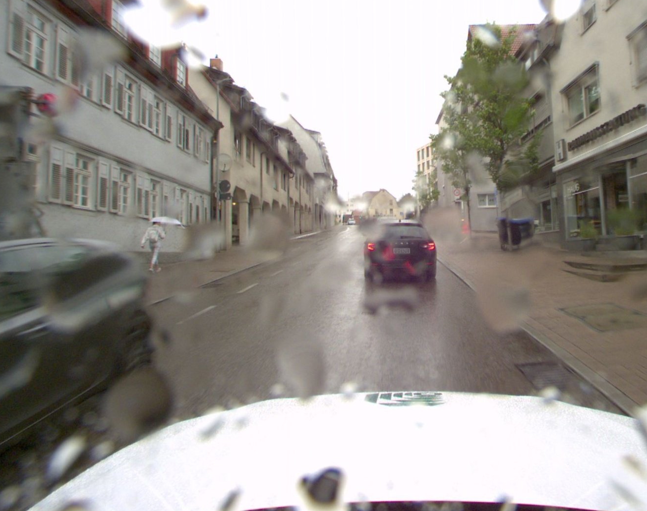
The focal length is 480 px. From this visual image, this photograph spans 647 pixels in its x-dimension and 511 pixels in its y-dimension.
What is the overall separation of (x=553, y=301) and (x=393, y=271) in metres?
3.99

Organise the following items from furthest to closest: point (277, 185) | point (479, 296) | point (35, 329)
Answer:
point (277, 185), point (479, 296), point (35, 329)

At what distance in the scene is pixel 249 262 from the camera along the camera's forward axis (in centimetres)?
1898

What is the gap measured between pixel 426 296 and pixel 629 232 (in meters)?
6.66

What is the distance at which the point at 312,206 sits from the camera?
6135 cm

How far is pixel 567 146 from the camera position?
1562cm

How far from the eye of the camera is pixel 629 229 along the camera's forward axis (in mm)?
11543

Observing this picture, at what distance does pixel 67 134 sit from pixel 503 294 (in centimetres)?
1107

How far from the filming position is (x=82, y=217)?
13.5 meters

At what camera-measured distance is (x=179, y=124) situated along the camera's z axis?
19.3 meters

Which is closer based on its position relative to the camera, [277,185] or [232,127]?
[232,127]

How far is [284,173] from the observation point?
42314 mm

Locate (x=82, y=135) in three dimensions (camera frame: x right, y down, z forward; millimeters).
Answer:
(-6151, -3137, 13335)

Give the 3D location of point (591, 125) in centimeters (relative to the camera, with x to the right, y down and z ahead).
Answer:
(857, -408, 1384)

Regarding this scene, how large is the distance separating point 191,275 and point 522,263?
31.5ft

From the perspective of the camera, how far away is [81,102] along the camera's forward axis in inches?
522

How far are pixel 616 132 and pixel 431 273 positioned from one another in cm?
726

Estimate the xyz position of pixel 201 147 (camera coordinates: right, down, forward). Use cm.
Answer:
(-525, -481, 2188)

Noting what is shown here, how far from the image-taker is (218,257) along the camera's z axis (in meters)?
21.1

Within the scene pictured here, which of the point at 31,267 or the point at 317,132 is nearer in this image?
the point at 31,267

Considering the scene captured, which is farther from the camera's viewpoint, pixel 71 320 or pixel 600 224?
pixel 600 224

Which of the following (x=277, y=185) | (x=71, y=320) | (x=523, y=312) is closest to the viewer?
(x=71, y=320)

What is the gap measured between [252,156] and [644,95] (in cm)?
2368
